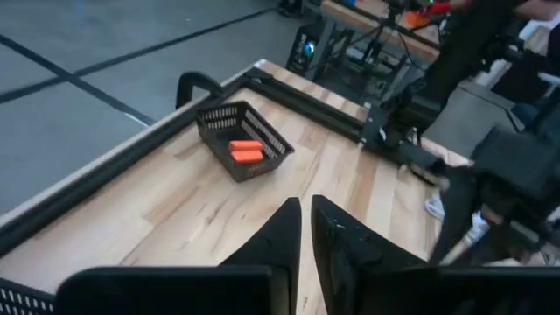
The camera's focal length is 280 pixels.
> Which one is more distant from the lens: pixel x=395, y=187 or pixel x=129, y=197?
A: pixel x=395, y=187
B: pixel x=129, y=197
A
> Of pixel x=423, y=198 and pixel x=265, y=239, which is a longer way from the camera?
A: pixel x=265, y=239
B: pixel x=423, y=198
B
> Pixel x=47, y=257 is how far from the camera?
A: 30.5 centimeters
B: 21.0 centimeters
A
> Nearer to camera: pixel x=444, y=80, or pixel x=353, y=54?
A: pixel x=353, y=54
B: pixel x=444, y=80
B
